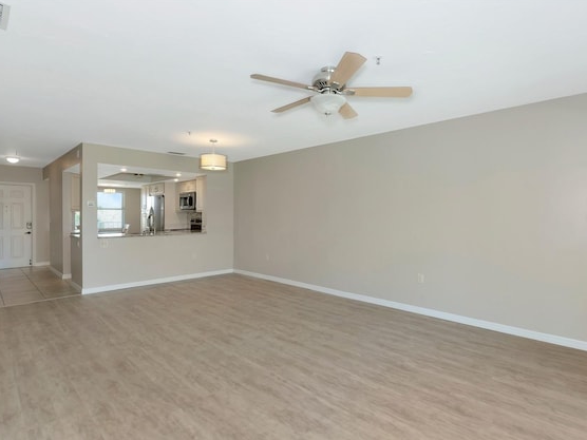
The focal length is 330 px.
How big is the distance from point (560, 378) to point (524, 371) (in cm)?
26

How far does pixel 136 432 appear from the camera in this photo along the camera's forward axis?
2118mm

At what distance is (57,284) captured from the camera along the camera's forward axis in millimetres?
6587

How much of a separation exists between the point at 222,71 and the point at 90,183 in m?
4.12

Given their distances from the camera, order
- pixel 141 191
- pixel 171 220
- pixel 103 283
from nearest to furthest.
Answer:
pixel 103 283
pixel 171 220
pixel 141 191

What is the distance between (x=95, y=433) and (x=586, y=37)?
14.0 ft

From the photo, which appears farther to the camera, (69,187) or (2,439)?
(69,187)

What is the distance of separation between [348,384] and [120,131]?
15.1 feet

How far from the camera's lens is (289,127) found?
15.3 feet

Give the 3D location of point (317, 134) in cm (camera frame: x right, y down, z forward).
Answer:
(38, -134, 510)

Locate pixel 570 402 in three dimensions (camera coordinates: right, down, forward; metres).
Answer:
(2.07, 1.36, 2.34)

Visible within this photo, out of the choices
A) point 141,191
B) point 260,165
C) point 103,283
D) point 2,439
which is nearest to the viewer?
point 2,439

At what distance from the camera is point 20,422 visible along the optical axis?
2262mm

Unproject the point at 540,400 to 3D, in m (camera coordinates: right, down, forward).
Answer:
(1.86, 1.36, 2.37)

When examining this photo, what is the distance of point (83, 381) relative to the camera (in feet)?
9.11

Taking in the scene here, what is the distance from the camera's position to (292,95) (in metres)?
3.36

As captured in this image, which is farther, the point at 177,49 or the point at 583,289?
the point at 583,289

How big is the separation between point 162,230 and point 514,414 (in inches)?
355

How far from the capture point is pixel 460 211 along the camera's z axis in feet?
13.5

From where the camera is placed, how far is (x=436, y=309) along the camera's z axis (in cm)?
435

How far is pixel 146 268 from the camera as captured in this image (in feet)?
21.4

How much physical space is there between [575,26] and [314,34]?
176 cm

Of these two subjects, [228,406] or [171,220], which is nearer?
[228,406]
